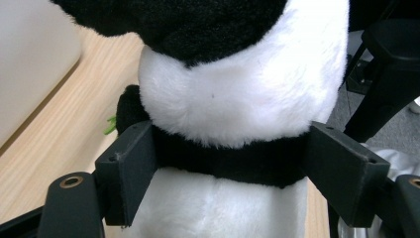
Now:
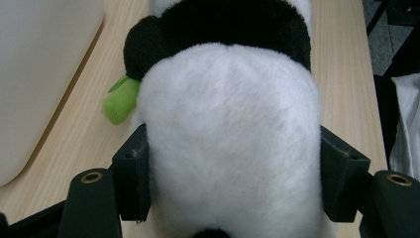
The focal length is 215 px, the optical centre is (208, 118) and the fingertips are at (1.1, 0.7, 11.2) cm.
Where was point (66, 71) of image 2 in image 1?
[26, 106]
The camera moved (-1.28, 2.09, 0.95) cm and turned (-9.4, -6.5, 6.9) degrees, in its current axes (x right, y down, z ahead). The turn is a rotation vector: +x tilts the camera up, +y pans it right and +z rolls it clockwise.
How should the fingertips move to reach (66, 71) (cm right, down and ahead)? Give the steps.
Match in image 1: (26, 106)
Lens distortion: small
With the camera's turn undone = (26, 106) rotated by (9.4, 6.5, -6.9) degrees = (60, 92)
Shift in y = 92 - 71 = 21 px
Pixels from centre = 92 - 118 = -26 px
Depth = (focal length × move down - pixels from centre × move ahead) / shift = (215 × 2.09 - (-26) × 0.95) / 21 = (449.35 - (-24.7)) / 21 = 474.05 / 21 = 22.6 cm
Right of the camera ≈ -15.1 cm
Down from the camera ≈ -5.0 cm
From the fingertips = (right, down, depth) - fingertips = (-15.1, -5.0, 22.6) - (1.1, 0.7, 11.2) = (-16.2, -5.7, 11.4) cm
Between the fingers? no
